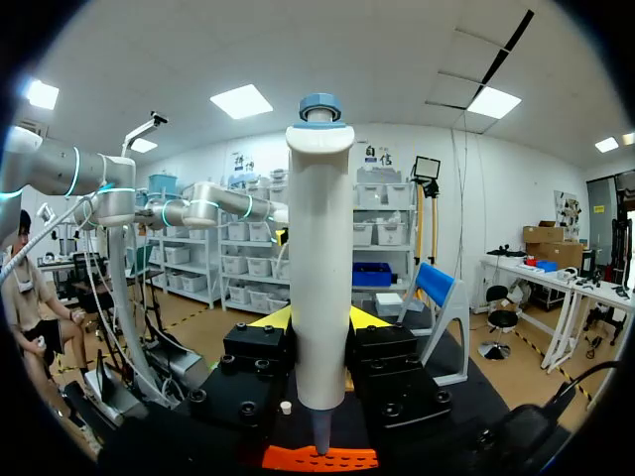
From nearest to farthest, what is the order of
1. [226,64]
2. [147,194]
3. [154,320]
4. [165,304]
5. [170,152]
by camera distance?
[226,64] → [154,320] → [165,304] → [147,194] → [170,152]

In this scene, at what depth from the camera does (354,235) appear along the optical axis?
6.850 feet

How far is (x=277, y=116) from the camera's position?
250.1 centimetres

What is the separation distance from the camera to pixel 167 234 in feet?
9.113

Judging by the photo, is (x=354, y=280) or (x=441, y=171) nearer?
(x=354, y=280)

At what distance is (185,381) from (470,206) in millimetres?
3503

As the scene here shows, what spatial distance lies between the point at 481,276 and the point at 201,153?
4949 mm

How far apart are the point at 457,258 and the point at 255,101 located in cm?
326.7

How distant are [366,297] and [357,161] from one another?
1759mm

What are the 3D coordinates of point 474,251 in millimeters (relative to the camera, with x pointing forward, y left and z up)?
(2361, -2145, -279)

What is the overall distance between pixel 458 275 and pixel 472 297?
457 millimetres

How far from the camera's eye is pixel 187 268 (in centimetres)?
260.2

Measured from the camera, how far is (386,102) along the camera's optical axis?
2073 millimetres

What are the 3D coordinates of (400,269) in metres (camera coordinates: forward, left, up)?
(2.541, -1.011, -0.486)

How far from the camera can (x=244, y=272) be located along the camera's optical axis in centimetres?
253.0

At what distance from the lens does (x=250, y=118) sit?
2.477 metres

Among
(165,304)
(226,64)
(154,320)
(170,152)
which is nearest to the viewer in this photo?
(226,64)

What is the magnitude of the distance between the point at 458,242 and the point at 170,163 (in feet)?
17.592

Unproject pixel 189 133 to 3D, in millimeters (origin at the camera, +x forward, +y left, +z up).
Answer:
(2611, 2143, 1585)

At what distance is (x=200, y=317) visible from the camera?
214.9 cm

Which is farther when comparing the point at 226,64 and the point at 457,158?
the point at 457,158

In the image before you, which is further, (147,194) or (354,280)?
(147,194)

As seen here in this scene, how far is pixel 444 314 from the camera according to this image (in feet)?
1.122
